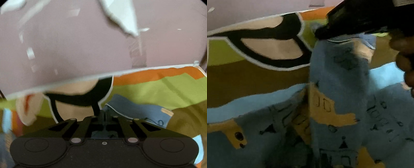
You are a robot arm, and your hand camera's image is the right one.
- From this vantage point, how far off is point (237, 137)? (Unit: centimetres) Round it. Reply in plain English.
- Measured from the camera, point (237, 137) is 16 cm away.
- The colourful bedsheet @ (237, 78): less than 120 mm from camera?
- No.
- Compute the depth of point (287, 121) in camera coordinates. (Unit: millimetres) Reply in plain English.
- The distance from the camera to point (287, 121) is 181 mm.
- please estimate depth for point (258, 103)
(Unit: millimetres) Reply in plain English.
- Point (258, 103) appears at a camera distance of 189 mm.
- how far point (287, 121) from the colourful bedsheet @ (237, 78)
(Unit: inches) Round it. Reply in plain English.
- The estimated distance from the colourful bedsheet @ (237, 78) to point (287, 121) is 3 in.
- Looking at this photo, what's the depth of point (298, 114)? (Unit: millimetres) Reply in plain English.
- The depth of point (298, 114) is 193 mm.
